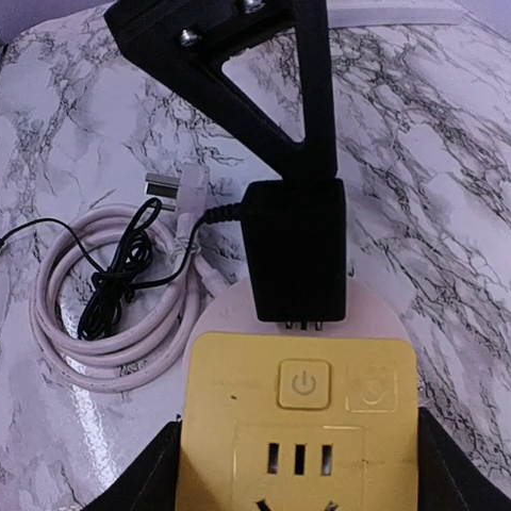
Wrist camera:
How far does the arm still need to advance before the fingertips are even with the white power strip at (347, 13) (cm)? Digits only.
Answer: 37.3
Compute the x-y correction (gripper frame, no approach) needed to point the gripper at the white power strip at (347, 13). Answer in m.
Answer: 0.074 right, 0.177 up
